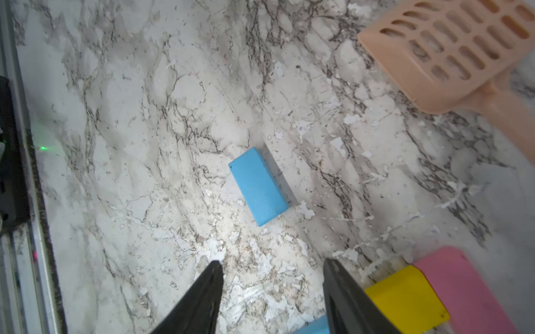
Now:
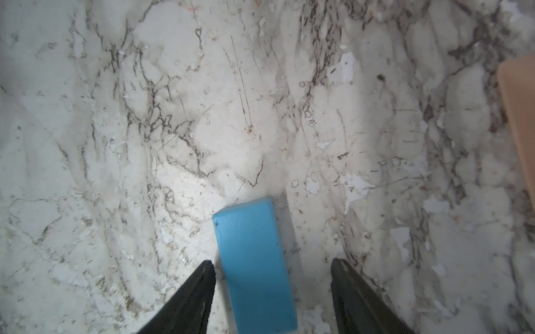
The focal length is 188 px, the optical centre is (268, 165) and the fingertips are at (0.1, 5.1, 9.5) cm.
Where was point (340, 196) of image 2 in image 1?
[295, 135]
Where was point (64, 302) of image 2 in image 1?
[162, 250]
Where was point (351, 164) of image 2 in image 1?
[296, 115]
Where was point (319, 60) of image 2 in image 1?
[263, 72]
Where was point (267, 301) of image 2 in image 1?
[266, 197]
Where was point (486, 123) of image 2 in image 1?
[363, 65]
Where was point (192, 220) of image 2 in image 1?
[220, 178]
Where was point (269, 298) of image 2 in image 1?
[267, 195]
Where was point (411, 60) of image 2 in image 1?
[310, 52]
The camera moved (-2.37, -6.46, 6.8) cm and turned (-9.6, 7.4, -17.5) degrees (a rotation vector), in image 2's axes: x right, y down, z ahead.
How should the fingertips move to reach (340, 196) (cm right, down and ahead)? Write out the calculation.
In image 1: (295, 135)
Lens distortion: small
Corrected for the turn = (295, 135) rotated by (9.6, -7.4, 17.5) degrees = (284, 109)
Parallax in y = 109 - 196 = -87 px
Pixels from centre = 109 - 165 = -56 px
Depth = (focal length × move down - pixels from centre × move ahead) / parallax = (188 × (-6.46) - (-56) × 6.8) / (-87) = (-1214.48 - (-380.8)) / (-87) = -833.68 / (-87) = 9.6 cm
Right of the camera = (x - centre x) × depth / focal length = (340 - 268) × 9.6 / 188 = 3.7 cm
Down from the camera = (y - centre y) × depth / focal length = (196 - 165) × 9.6 / 188 = 1.6 cm
From the fingertips = (right, down, depth) - fingertips = (3.7, 1.6, 9.6) - (0.1, 5.1, 9.5) = (3.6, -3.5, 0.1) cm
Is that point where the fingertips would close? no
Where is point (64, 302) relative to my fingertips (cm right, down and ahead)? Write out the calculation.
In image 1: (162, 250)
Lens distortion: small
Corrected for the turn = (162, 250) rotated by (9.6, -7.4, 17.5) degrees = (116, 181)
Parallax in y = 181 - 302 = -121 px
Pixels from centre = 181 - 165 = 16 px
Depth = (focal length × move down - pixels from centre × move ahead) / parallax = (188 × (-6.46) - 16 × 6.8) / (-121) = (-1214.48 - 108.8) / (-121) = -1323.28 / (-121) = 10.9 cm
Right of the camera ≈ -11.9 cm
Down from the camera ≈ 7.4 cm
From the fingertips = (right, down, depth) - fingertips = (-11.9, 7.4, 10.9) - (0.1, 5.1, 9.5) = (-12.0, 2.3, 1.4) cm
Is that point where the fingertips would close? no
